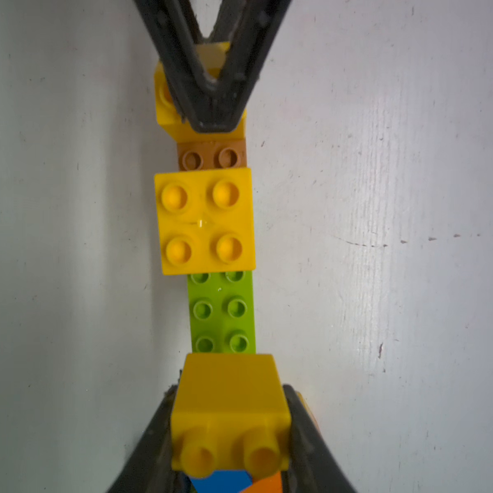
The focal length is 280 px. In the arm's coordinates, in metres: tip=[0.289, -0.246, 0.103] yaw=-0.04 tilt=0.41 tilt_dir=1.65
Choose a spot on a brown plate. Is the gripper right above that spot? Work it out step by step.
Brown plate: pixel (212, 155)
Going straight down, the gripper lands at: (232, 399)
Gap right in the image ≈ -0.008 m
Gap up in the image ≈ 0.082 m
Image right, in the arm's axes = (cos(yaw), sin(yaw)) = (cos(-0.04), sin(-0.04)) = (0.999, -0.040)
Image up, in the arm's axes = (-sin(yaw), cos(yaw)) = (0.040, 0.999)
Move = gap right · image right + gap up · image up = -0.008 · (0.999, -0.040) + 0.082 · (0.040, 0.999) = (-0.005, 0.082) m
Target = tip + move = (0.289, -0.246) + (-0.005, 0.082) = (0.284, -0.164) m
Distance to move = √((-0.005)² + 0.082²) = 0.082 m
Lined up (within 0.02 m)? 0.082 ≥ 0.02, so no
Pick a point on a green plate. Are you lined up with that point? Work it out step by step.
Green plate: pixel (223, 314)
Going straight down, the gripper lands at: (232, 399)
Gap right in the image ≈ -0.005 m
Gap up in the image ≈ 0.022 m
Image right, in the arm's axes = (cos(yaw), sin(yaw)) = (cos(-0.04), sin(-0.04)) = (0.999, -0.040)
Image up, in the arm's axes = (-sin(yaw), cos(yaw)) = (0.040, 0.999)
Move = gap right · image right + gap up · image up = -0.005 · (0.999, -0.040) + 0.022 · (0.040, 0.999) = (-0.004, 0.022) m
Target = tip + move = (0.289, -0.246) + (-0.004, 0.022) = (0.285, -0.224) m
Distance to move = √((-0.004)² + 0.022²) = 0.022 m
Lined up (within 0.02 m)? 0.022 ≥ 0.02, so no
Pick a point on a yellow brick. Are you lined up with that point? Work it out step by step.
Yellow brick: pixel (206, 221)
Going straight down, the gripper lands at: (232, 399)
Gap right in the image ≈ -0.009 m
Gap up in the image ≈ 0.058 m
Image right, in the arm's axes = (cos(yaw), sin(yaw)) = (cos(-0.04), sin(-0.04)) = (0.999, -0.040)
Image up, in the arm's axes = (-sin(yaw), cos(yaw)) = (0.040, 0.999)
Move = gap right · image right + gap up · image up = -0.009 · (0.999, -0.040) + 0.058 · (0.040, 0.999) = (-0.007, 0.058) m
Target = tip + move = (0.289, -0.246) + (-0.007, 0.058) = (0.282, -0.188) m
Distance to move = √((-0.007)² + 0.058²) = 0.058 m
Lined up (within 0.02 m)? 0.058 ≥ 0.02, so no
